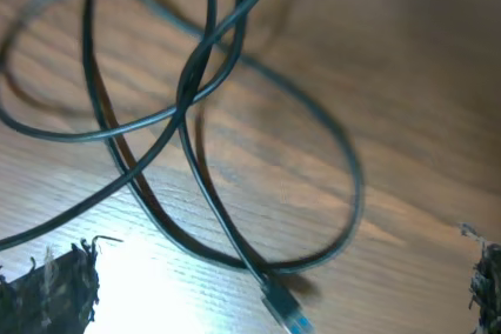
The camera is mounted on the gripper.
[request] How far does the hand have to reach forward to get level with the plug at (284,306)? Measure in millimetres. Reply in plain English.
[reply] Around 87 mm to go.
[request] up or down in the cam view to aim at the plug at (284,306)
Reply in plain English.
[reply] The gripper should go down.
